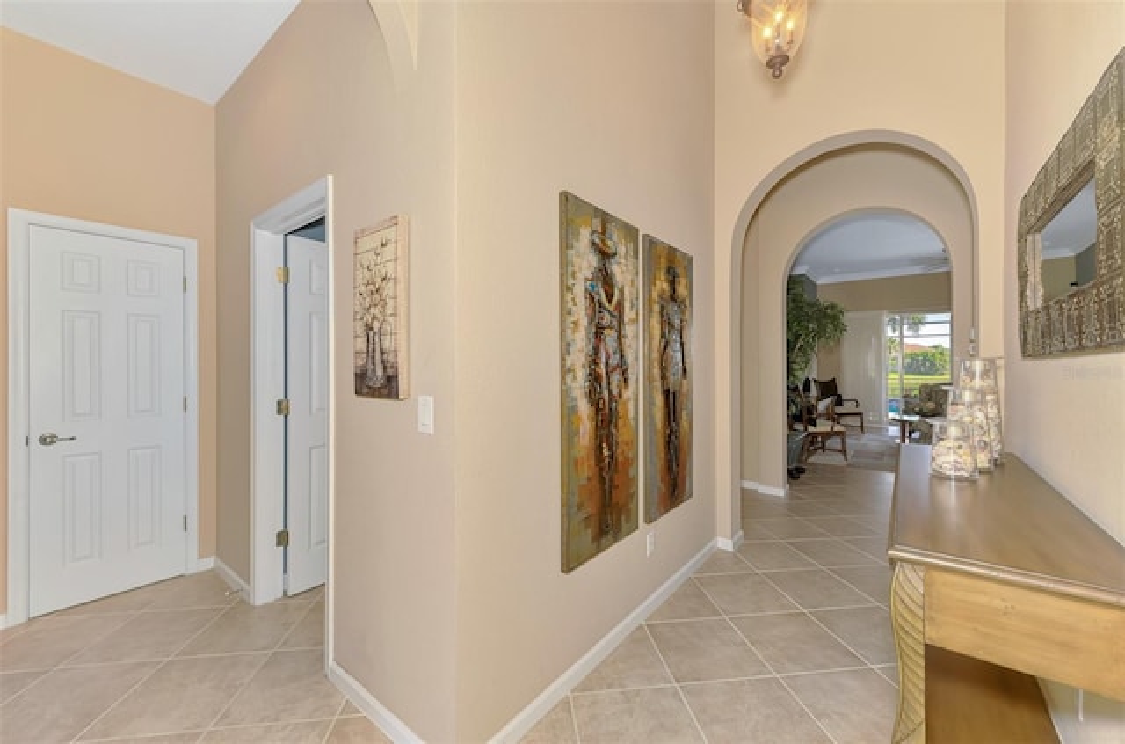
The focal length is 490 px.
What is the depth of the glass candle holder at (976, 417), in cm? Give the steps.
Endpoints: (969, 388), (981, 471)
Actual size ≈ 31.5 cm
Size in the image = sqrt((981 - 969)^2 + (471 - 388)^2) = 84 px
Depth = focal length * actual size / size in the image = 490 * 31.5 / 84 = 183.8 cm
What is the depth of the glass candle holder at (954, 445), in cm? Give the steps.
Endpoints: (954, 419), (954, 479)
Actual size ≈ 21.7 cm
Size in the image = 479 - 419 = 60 px
Depth = focal length * actual size / size in the image = 490 * 21.7 / 60 = 177.2 cm
